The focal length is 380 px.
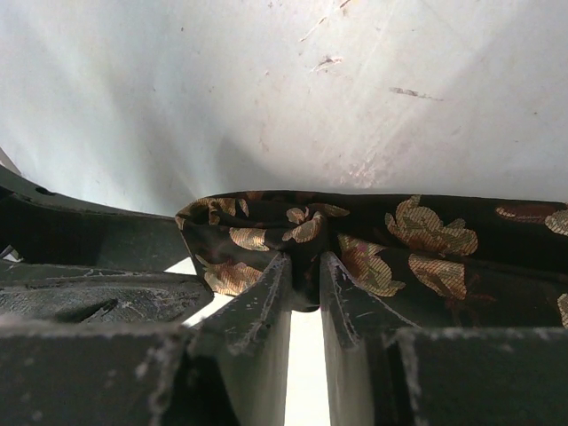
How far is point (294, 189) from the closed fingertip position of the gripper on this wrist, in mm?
31

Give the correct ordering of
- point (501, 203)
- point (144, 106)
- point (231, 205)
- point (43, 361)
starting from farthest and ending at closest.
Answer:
point (144, 106)
point (231, 205)
point (501, 203)
point (43, 361)

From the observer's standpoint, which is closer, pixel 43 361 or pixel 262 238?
pixel 43 361

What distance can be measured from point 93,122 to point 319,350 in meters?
0.188

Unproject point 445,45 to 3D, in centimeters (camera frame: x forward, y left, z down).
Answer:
(10.9, -4.7, -4.9)

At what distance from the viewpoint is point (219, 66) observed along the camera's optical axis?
0.162 metres

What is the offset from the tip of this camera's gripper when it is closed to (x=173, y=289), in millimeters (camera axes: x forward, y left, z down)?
(2, 51, 12)

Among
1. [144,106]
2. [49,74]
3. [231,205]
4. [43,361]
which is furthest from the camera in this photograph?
[49,74]

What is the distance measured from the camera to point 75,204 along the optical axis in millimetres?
191

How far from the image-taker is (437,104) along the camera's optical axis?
0.116 m

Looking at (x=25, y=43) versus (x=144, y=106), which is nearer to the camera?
(x=144, y=106)

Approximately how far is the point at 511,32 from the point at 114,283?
0.152 m

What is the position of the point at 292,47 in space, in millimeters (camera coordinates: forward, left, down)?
(139, -3, -60)

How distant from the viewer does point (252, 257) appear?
152 millimetres

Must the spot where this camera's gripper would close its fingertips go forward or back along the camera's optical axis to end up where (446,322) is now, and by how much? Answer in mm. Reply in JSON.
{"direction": "back", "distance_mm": 29}

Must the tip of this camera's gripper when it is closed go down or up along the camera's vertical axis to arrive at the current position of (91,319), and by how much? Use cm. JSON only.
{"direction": "down", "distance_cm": 2.2}

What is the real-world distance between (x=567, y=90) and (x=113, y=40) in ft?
0.656

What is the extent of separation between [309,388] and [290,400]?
0.071 ft

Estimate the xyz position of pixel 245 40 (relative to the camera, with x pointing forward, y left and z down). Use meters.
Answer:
(0.150, 0.015, -0.068)

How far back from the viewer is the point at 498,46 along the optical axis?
0.101m

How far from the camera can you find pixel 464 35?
4.13 inches

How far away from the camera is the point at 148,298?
0.150 m

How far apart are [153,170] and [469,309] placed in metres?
0.175

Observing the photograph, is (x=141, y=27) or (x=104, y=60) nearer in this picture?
(x=141, y=27)

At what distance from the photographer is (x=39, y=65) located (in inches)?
9.93

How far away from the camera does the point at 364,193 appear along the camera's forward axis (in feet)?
0.467

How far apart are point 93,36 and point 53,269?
13.3 cm
